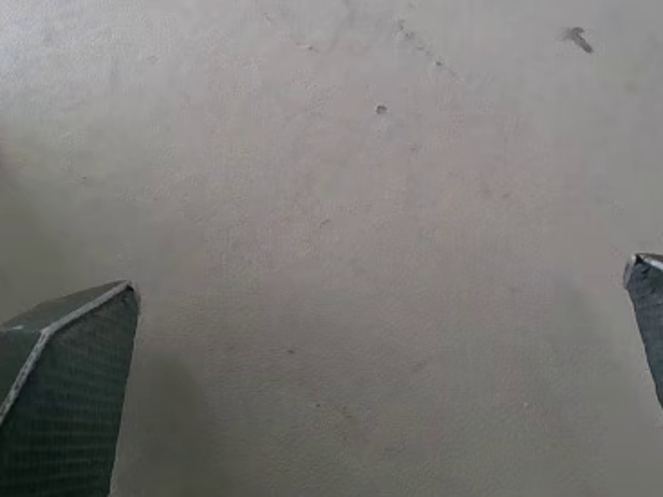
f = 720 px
the point at column 535, row 4 depth (centimeters) = 17.1
depth reading for the point at column 396, row 214 (centimeters) = 13.0
the point at column 510, row 273–the point at column 535, row 4 distance (centimeters) = 8.1
camera-to-point at column 510, row 273 distance (centimeters) = 12.4
foreground pick, the point at column 161, row 96 vs the point at column 29, row 250 = point at column 29, row 250
